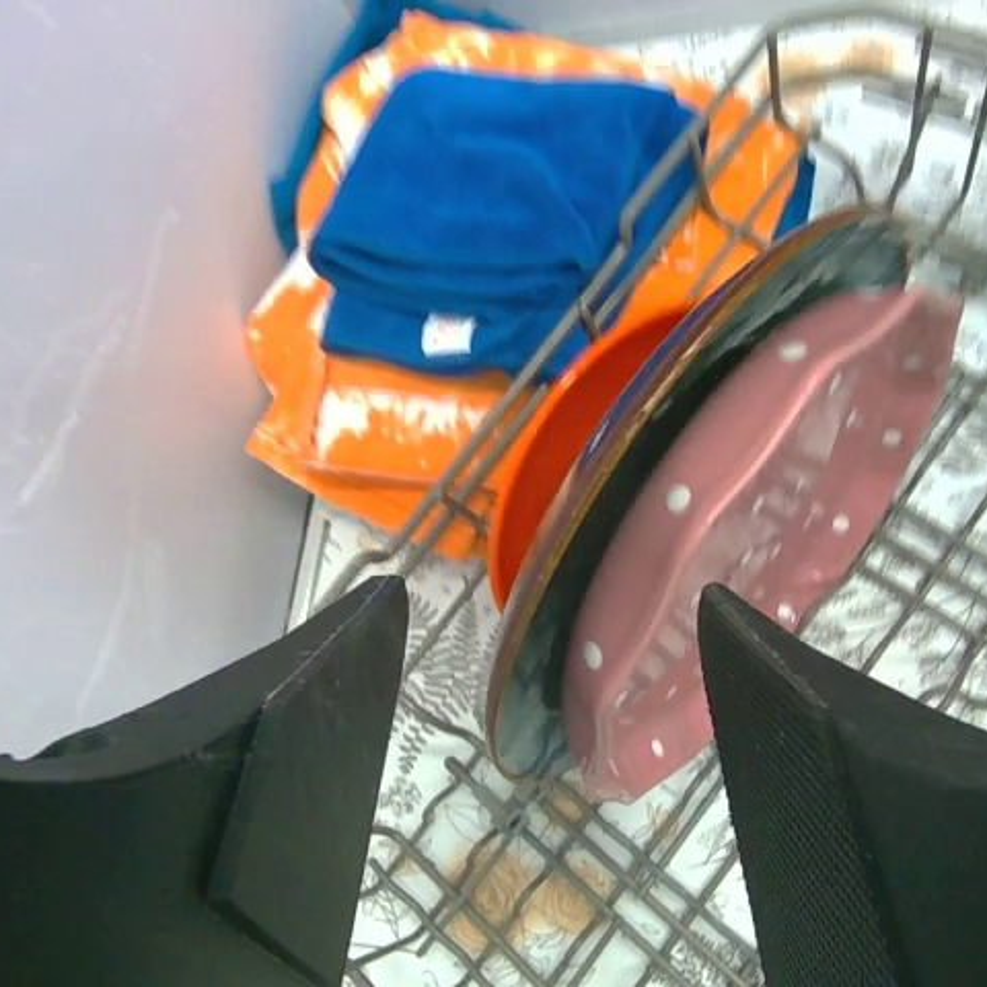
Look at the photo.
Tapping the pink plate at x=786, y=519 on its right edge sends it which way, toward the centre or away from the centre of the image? toward the centre
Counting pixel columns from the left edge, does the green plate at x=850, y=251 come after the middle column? yes
